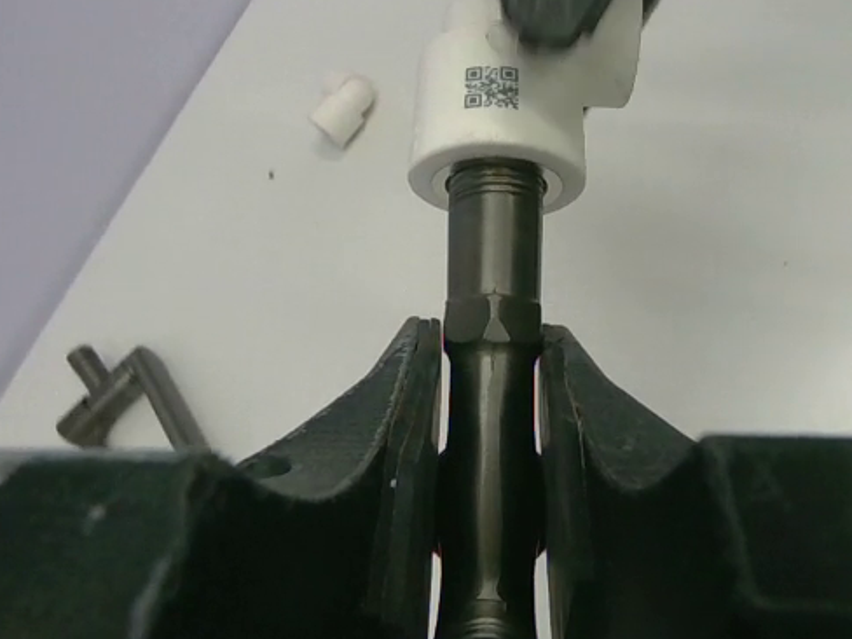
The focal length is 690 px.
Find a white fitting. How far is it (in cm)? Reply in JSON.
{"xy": [494, 100], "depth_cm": 14.5}
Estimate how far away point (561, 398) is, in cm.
10.0
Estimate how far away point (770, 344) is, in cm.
36.2
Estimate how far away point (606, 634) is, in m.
0.07
